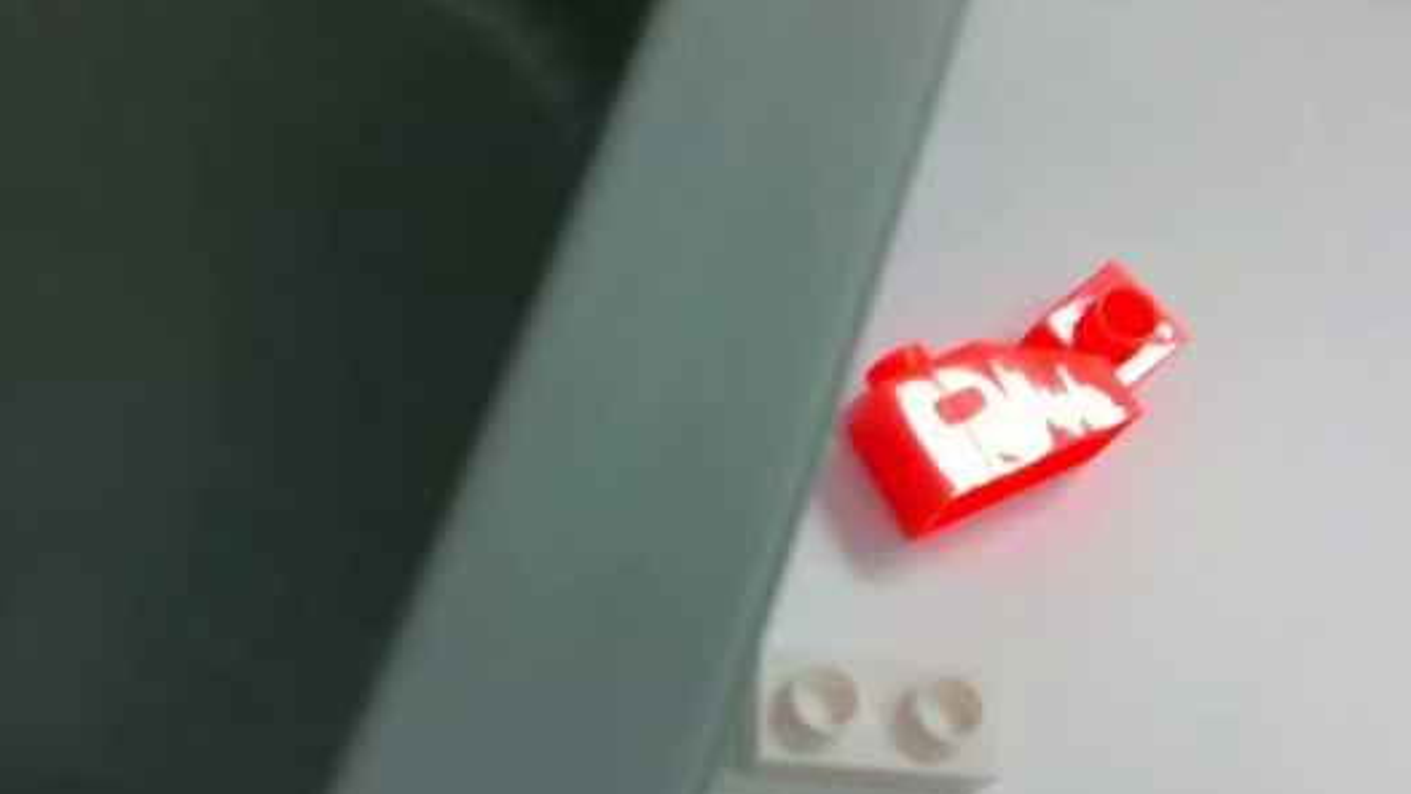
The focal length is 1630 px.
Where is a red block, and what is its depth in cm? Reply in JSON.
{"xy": [967, 427], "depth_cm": 22.0}
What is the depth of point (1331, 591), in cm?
23.1
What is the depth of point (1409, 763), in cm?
22.4
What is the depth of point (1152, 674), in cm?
22.4
